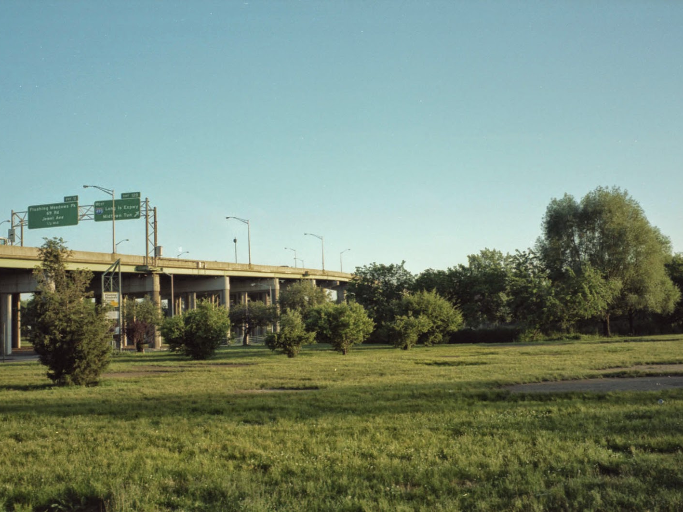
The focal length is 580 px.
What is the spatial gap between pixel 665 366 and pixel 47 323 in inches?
850

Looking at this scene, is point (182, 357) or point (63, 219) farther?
point (63, 219)

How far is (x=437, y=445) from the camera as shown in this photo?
8985 mm

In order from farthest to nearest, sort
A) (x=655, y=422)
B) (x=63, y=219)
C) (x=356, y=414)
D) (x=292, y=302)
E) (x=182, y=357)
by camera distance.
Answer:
(x=292, y=302), (x=63, y=219), (x=182, y=357), (x=356, y=414), (x=655, y=422)

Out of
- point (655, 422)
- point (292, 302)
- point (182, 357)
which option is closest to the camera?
point (655, 422)

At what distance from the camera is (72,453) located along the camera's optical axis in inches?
369

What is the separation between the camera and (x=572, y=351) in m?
30.1

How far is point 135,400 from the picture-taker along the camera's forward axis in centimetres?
1563

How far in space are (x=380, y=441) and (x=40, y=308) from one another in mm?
15691

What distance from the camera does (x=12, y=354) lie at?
60.9 metres

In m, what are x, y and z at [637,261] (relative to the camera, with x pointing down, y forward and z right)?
(0.54, 53.12, 27.11)

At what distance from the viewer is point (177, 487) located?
24.1 feet

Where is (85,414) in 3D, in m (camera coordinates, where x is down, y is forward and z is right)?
(3.70, 13.29, -5.96)

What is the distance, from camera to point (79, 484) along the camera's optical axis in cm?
747

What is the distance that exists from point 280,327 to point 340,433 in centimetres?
2439

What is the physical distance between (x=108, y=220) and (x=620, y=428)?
50.2 meters

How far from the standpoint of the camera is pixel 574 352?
29.6m

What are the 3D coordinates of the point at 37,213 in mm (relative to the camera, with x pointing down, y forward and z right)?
(-3837, 51208, -27262)

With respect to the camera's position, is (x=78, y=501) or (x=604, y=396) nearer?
(x=78, y=501)

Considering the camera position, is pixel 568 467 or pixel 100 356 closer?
pixel 568 467

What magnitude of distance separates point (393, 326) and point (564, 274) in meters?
24.3

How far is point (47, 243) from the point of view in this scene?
20.6 meters

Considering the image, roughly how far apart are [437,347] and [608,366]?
901 inches
